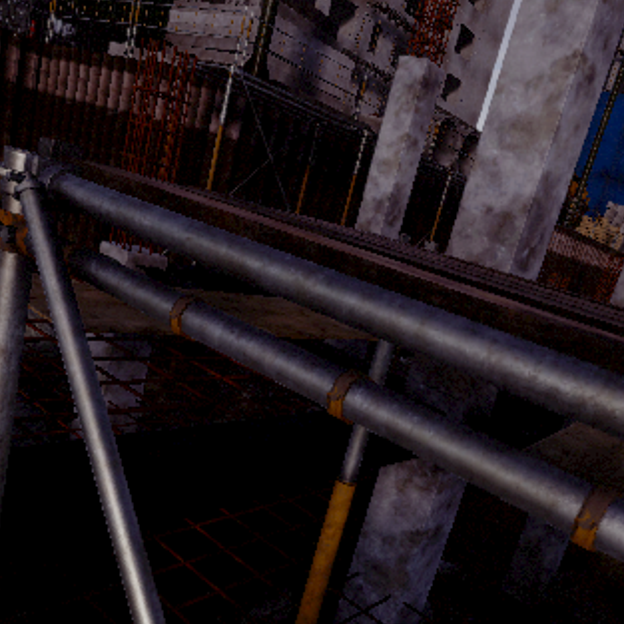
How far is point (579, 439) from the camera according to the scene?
5418mm

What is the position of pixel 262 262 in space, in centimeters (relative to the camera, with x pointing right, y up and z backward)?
(-7, 6, -94)

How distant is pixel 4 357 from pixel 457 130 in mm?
21819

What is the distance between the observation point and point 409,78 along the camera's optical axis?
11735mm

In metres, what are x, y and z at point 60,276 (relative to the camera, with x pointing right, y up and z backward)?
(-0.45, 0.05, -1.24)

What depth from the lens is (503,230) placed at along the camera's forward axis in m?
5.06

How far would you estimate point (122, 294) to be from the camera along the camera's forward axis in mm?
1163

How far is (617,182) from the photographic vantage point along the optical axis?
63731 mm

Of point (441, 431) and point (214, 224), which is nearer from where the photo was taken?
point (441, 431)

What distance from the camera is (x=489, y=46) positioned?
206 ft

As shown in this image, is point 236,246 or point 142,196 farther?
point 142,196

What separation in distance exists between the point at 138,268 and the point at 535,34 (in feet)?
18.1

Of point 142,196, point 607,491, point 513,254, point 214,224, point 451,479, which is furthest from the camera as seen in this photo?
point 451,479

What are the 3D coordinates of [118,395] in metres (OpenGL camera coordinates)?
(-2.58, -1.20, -8.88)

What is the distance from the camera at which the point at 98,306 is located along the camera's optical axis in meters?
5.73

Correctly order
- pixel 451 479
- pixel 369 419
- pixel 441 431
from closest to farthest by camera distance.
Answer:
pixel 441 431 < pixel 369 419 < pixel 451 479

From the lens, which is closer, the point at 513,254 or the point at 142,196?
the point at 142,196

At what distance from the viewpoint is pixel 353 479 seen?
2.70m

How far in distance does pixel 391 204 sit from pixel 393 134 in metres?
1.20

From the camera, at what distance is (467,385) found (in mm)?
5176

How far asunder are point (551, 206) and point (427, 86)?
721 cm

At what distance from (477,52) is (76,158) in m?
66.5

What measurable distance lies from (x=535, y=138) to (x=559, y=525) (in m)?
4.79
